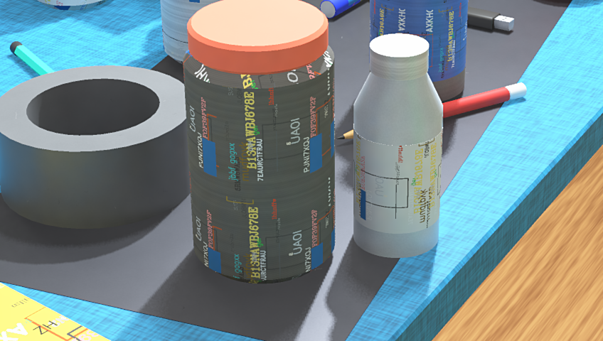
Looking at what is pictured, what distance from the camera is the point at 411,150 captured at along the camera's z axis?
748mm

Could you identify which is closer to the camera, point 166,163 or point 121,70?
point 166,163

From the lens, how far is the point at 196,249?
0.768m

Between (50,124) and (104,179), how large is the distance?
0.090 m

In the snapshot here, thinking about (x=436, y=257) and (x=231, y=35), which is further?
(x=436, y=257)

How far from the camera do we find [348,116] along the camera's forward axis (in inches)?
36.63

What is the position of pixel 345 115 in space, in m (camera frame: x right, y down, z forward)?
(0.028, -0.035, 0.932)

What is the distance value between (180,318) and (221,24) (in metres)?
0.147

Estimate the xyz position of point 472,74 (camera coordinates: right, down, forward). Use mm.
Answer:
(115, -64, 985)

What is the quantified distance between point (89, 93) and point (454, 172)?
0.222 m

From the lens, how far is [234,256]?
74.5 centimetres

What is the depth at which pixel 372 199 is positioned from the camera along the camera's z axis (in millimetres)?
766

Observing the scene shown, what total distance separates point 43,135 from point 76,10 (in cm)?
31.4

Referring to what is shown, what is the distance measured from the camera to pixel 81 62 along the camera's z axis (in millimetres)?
1014

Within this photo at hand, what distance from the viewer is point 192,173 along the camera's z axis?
2.451 ft

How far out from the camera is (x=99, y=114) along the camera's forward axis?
0.882 meters

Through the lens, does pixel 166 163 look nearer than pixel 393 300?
No
